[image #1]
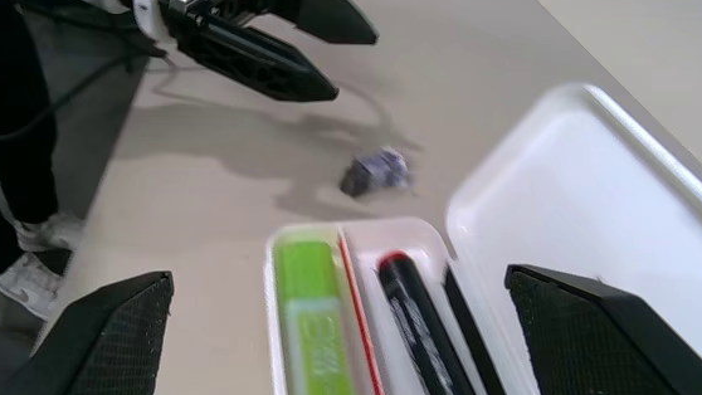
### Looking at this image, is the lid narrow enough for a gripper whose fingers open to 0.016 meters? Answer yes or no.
no

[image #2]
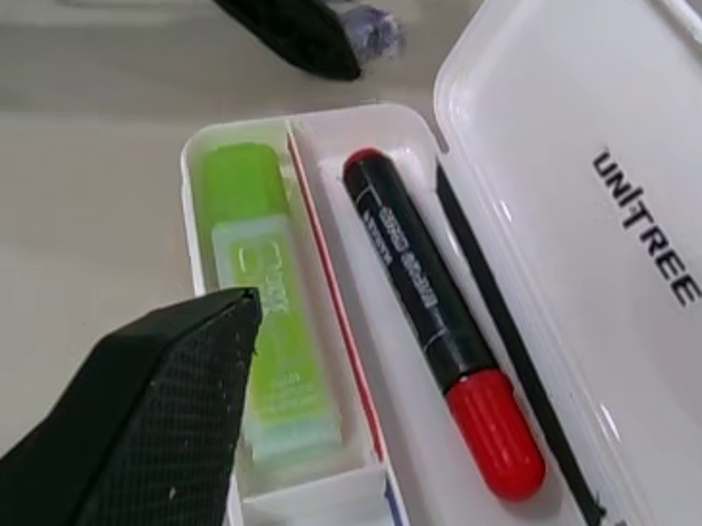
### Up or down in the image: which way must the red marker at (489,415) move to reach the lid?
up

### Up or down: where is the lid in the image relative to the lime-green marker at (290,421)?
up

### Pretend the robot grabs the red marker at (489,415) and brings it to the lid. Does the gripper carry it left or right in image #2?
right

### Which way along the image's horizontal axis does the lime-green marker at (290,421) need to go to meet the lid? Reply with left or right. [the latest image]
right

